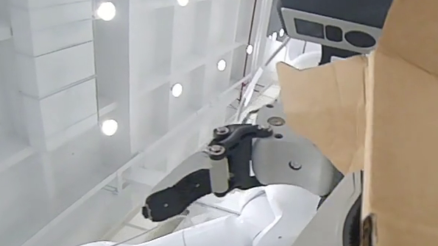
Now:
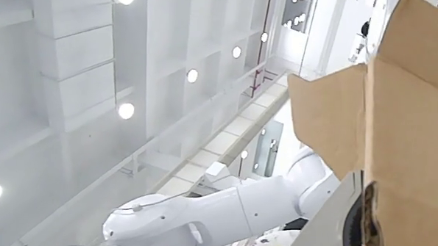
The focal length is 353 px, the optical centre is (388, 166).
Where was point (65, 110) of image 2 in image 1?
[45, 129]
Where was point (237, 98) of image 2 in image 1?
[223, 110]
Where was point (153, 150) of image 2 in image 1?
[138, 166]
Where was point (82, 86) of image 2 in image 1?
[62, 104]
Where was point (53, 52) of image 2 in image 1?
[32, 71]
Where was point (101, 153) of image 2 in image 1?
[84, 171]
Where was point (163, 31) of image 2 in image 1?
[145, 47]
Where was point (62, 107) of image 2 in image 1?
[42, 126]
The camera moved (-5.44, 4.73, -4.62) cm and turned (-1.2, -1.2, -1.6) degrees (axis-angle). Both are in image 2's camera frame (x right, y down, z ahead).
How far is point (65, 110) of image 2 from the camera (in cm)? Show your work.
In image 1: (45, 129)
Lens distortion: too large to triangulate
Depth ≈ 393.0 cm
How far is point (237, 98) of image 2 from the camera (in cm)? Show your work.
In image 1: (223, 110)
Lens distortion: small
With the camera's turn undone = (223, 110) rotated by (1.2, 1.2, 1.6) degrees = (233, 98)
Disparity in x = 233 - 237 = -4 px, too small to triangulate
Depth ≈ 657.1 cm
